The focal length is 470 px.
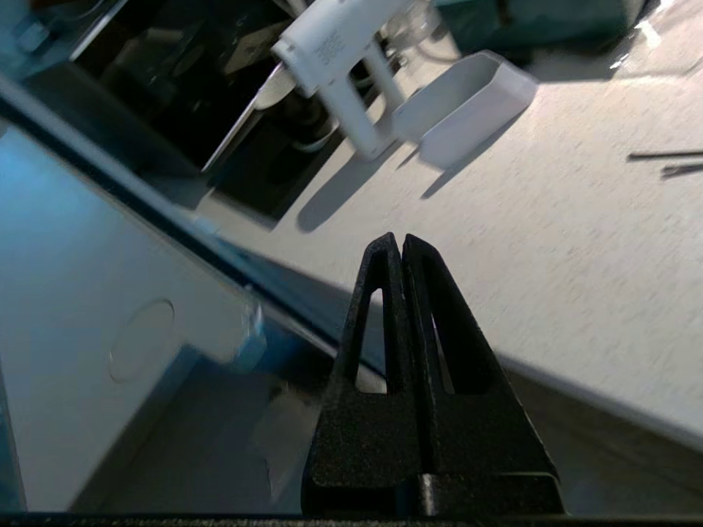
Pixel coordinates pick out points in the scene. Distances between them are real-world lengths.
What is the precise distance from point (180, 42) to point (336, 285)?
0.516m

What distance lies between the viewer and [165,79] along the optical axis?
2.532ft

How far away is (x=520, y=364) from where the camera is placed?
387 mm

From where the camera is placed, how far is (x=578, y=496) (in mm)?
1020

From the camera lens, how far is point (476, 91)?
1.817 ft

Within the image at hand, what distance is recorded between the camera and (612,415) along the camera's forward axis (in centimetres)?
34.6

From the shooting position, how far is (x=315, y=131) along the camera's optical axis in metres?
0.703

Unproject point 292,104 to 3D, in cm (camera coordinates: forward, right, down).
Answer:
(66.8, -8.4, -22.5)

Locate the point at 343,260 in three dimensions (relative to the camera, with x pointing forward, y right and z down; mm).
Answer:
(560, -9, -3)

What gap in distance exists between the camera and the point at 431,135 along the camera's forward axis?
1.725 feet

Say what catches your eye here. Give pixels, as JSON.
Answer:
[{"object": "white counter", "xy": [550, 242]}, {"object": "open door", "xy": [94, 293]}, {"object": "white container", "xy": [469, 105]}]

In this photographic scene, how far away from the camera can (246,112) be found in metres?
0.863
